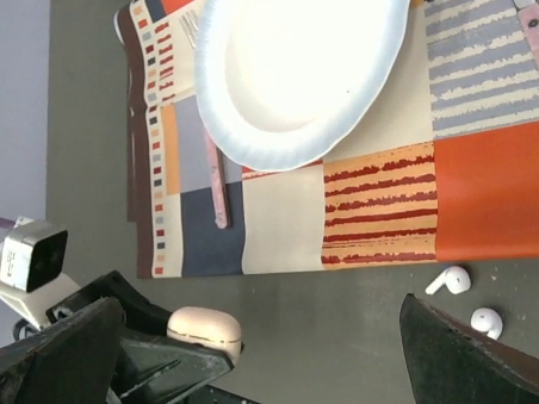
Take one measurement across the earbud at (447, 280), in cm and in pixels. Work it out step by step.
Physical span: about 2.3 cm
Opposite edges: (434, 280), (470, 280)
Span in pixels = 470 - 434 = 36 px
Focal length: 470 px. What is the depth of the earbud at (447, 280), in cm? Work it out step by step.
Distance from the camera = focal length * physical span / span in pixels = 470 * 2.3 / 36 = 30.0 cm
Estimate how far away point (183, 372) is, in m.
0.320
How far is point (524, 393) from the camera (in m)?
0.079
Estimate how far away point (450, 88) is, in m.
0.310
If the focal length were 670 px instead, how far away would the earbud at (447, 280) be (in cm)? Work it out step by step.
Distance from the camera = focal length * physical span / span in pixels = 670 * 2.3 / 36 = 42.8 cm
